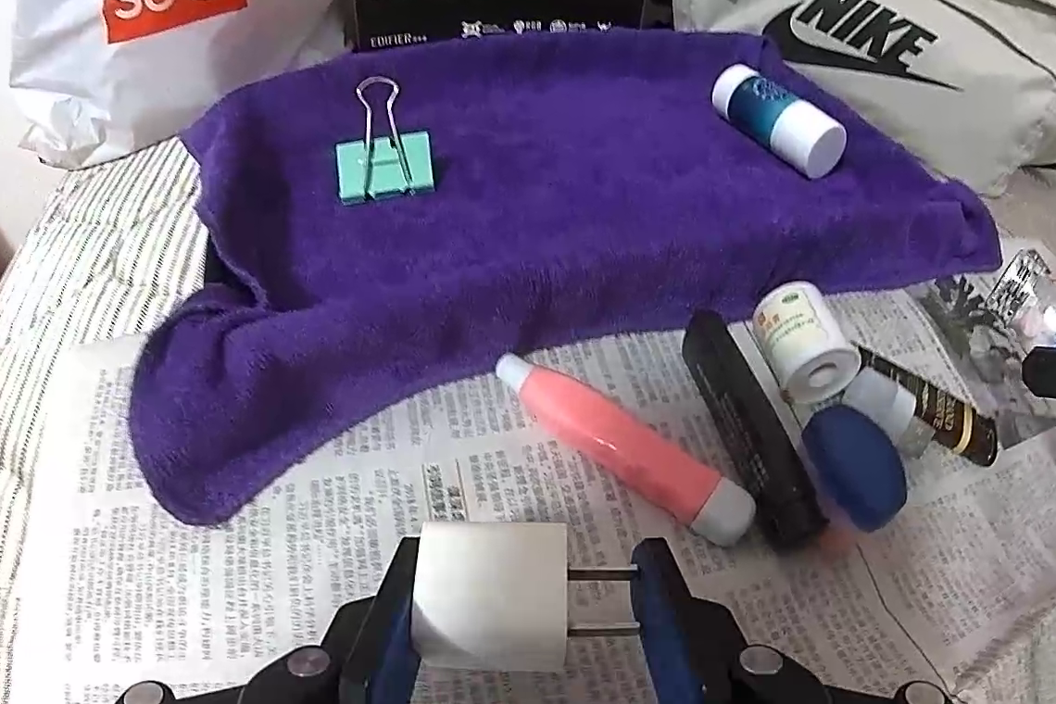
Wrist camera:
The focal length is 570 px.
Which would the camera see as farther away: the blue oval case or the black bar? Answer in JSON.
=> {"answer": "black bar"}
Taking depth into account, what's the distance between the dark brown tube at (936, 410) and the blue oval case at (857, 466) in m? A rough figure will do. Answer in JSON.
=> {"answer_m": 0.08}
The teal binder clip and the white roll: which one is nearer to the camera? Answer in JSON.
=> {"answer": "white roll"}
Estimate the real-world distance between the pink tube at (621, 447) and the white plug charger at (491, 607). Report lengths in m. A rough figure will do. Answer in JSON.
=> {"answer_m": 0.07}
